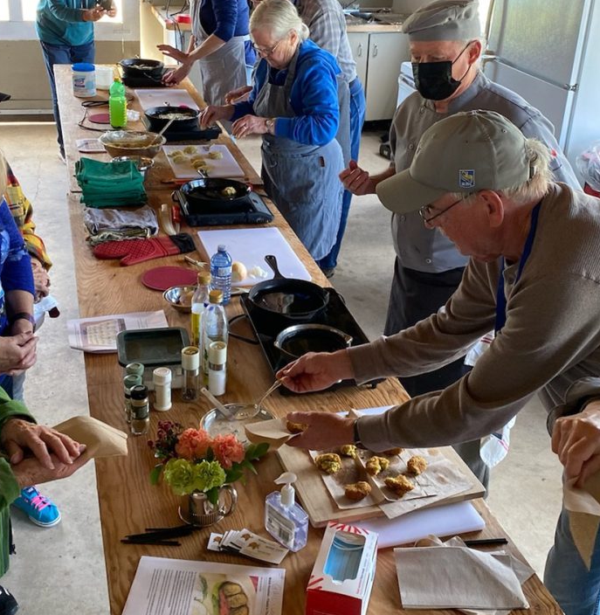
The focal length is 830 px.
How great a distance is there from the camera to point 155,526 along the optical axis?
5.80ft

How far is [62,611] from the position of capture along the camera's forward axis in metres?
2.65

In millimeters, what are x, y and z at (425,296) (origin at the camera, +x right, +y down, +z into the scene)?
(457, -39, 3024)

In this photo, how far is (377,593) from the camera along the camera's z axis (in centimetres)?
163

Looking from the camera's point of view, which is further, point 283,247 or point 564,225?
point 283,247

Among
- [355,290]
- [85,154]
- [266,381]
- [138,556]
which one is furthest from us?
[355,290]

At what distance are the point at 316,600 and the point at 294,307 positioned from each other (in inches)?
43.0

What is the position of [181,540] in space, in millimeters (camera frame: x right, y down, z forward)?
(-249, 488, 1734)

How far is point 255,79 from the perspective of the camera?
4019 millimetres

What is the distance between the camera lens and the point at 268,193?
3.99 meters

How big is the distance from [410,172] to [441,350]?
55 centimetres

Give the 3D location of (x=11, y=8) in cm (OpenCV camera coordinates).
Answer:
(-249, -258, 721)

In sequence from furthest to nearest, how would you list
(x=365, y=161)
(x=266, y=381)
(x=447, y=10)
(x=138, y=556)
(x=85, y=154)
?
(x=365, y=161) > (x=85, y=154) > (x=447, y=10) > (x=266, y=381) > (x=138, y=556)

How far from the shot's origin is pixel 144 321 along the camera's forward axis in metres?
2.53

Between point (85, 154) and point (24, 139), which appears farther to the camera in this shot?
point (24, 139)

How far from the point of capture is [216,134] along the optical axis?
4.22 meters

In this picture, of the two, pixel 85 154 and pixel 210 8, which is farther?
pixel 210 8

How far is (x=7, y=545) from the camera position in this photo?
185cm

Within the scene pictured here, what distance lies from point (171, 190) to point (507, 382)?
86.6 inches

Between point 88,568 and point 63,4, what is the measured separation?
4455mm

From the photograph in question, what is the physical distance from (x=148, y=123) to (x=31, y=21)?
3.71 metres

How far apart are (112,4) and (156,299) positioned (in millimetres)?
4078

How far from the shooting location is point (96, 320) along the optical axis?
2520mm
